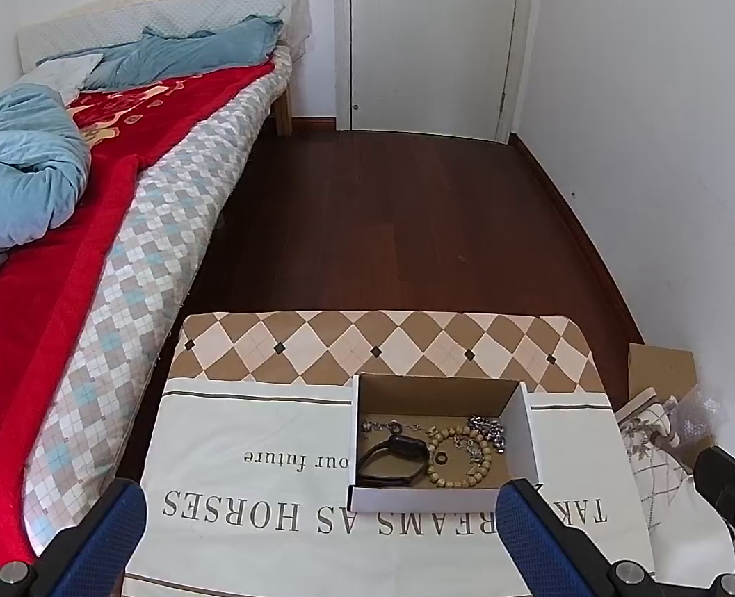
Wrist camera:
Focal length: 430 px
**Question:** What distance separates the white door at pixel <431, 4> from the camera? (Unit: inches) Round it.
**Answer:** 66 inches

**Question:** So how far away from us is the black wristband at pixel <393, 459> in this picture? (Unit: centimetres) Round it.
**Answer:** 43 centimetres

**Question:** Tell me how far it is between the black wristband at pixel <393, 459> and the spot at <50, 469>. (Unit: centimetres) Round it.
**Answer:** 39 centimetres

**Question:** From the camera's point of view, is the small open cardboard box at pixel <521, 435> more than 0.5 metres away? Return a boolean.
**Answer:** False

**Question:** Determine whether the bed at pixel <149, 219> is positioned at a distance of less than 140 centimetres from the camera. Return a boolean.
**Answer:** True

